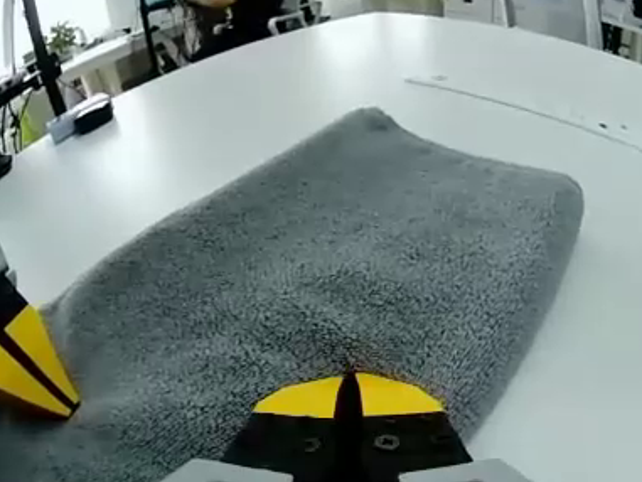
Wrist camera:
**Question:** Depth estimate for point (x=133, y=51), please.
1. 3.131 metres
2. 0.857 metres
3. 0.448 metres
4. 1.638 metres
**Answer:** 4

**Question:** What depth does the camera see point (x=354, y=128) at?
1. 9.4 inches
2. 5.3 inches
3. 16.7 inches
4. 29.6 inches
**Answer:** 1

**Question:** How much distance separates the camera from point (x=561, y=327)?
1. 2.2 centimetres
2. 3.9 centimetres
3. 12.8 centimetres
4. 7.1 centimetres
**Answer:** 3

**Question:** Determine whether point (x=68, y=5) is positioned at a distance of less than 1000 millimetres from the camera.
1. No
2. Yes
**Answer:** 1

